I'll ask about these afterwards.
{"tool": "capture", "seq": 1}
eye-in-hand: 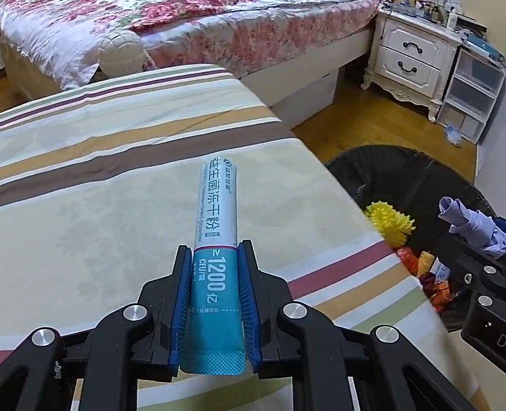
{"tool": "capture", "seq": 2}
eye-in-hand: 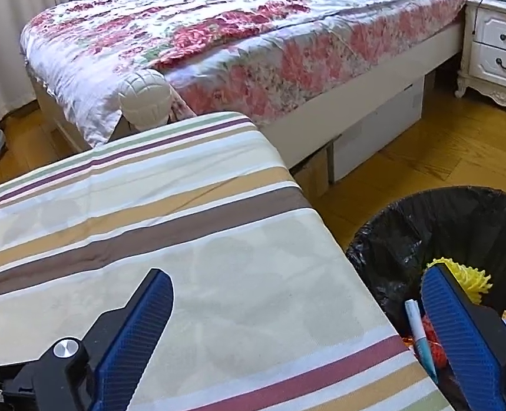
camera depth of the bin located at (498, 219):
34.2 cm
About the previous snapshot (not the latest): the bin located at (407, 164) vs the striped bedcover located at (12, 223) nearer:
the striped bedcover
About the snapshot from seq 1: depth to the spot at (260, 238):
18.9 cm
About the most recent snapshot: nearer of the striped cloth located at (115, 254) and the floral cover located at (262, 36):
the striped cloth
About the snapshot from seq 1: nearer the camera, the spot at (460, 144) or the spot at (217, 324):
the spot at (217, 324)
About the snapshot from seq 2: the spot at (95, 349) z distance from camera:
7.8 cm
